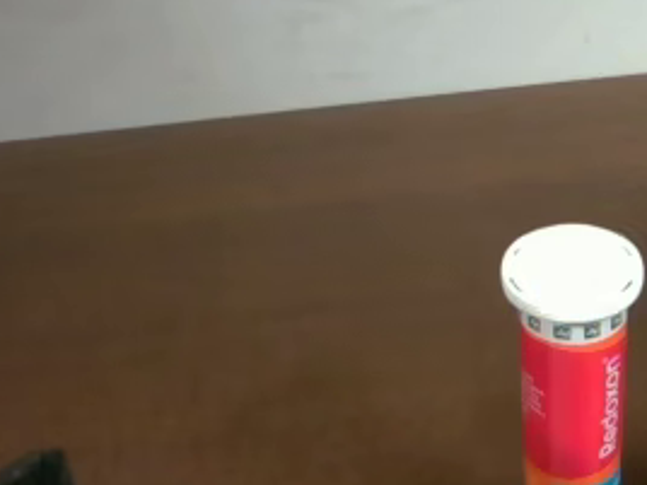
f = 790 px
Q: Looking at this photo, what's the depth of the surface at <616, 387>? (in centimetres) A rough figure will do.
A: 19
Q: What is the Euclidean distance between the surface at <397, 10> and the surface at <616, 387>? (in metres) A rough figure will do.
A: 0.45
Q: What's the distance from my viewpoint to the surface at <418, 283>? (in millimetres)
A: 418
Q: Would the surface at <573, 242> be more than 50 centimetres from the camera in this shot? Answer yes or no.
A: no
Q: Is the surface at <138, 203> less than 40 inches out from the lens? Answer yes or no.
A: yes
